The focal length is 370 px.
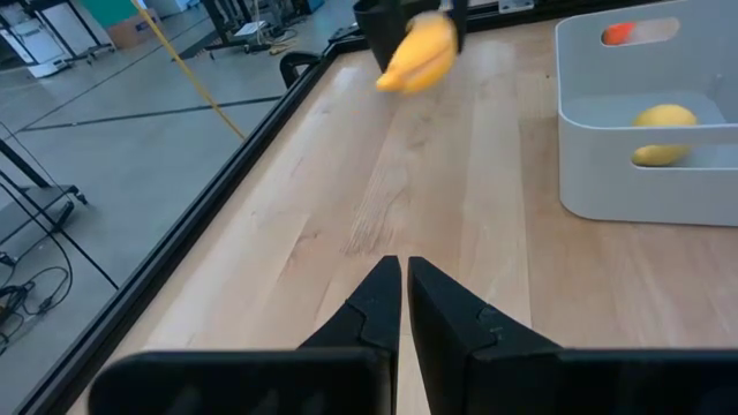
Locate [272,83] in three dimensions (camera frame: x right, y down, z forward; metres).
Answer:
(-0.797, -1.025, 2.993)

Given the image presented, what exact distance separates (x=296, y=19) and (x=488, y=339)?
4.818 metres

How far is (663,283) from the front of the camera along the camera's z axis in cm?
22.2

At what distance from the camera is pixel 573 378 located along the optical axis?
3.6 centimetres

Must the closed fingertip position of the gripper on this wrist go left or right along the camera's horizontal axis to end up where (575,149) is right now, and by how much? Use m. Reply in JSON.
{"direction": "right", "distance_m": 0.119}

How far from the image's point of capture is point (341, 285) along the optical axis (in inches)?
11.17

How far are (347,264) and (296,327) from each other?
0.062 meters

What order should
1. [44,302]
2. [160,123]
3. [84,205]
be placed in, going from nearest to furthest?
[44,302] → [84,205] → [160,123]

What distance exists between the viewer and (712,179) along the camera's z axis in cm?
21.6

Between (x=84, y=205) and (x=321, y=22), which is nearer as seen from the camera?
(x=84, y=205)

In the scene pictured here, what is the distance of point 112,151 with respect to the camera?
2717mm

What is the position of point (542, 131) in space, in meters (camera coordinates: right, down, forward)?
(0.166, -0.077, 0.362)

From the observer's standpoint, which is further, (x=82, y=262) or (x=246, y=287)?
(x=82, y=262)

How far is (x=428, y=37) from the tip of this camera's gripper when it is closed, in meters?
0.168

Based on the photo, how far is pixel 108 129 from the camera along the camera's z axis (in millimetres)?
3095

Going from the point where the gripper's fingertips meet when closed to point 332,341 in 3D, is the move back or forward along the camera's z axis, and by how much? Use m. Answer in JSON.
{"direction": "back", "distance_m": 0.050}

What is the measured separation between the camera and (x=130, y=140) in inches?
110.50

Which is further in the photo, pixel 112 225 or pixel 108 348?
pixel 112 225

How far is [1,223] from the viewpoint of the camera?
2109 millimetres

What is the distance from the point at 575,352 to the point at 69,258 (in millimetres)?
2334

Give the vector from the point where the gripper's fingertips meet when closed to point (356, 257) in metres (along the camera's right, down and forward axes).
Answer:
(-0.022, 0.018, 0.192)

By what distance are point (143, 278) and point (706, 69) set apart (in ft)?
1.711

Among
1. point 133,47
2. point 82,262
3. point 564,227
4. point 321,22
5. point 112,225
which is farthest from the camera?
point 133,47

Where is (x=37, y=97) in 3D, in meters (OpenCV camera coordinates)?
(-3.792, -1.289, 4.191)

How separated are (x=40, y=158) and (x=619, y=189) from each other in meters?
3.943

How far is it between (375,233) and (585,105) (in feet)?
0.805

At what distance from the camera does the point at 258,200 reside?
0.396 meters
